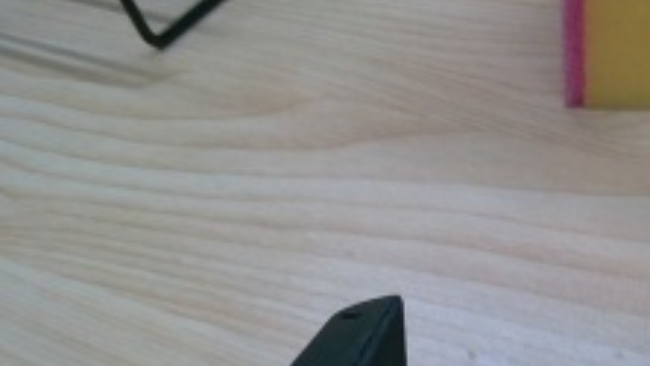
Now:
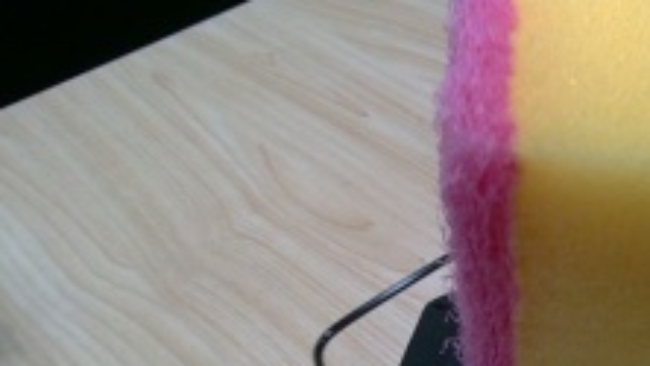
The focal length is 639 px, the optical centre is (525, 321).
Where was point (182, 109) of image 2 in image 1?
out of view
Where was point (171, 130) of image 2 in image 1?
out of view
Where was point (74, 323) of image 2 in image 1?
out of view
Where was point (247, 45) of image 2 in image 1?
out of view
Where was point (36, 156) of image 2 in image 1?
out of view
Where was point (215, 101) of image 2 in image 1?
out of view
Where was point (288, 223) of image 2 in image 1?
out of view
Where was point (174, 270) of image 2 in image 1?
out of view
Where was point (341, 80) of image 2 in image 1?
out of view
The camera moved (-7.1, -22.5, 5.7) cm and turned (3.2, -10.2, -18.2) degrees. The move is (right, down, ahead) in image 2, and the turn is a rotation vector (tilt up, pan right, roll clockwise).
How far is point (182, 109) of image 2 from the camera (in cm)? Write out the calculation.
In image 1: out of view, so can't triangulate
Depth: about 38.1 cm
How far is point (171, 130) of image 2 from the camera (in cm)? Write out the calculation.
In image 1: out of view, so can't triangulate
Depth: about 36.9 cm
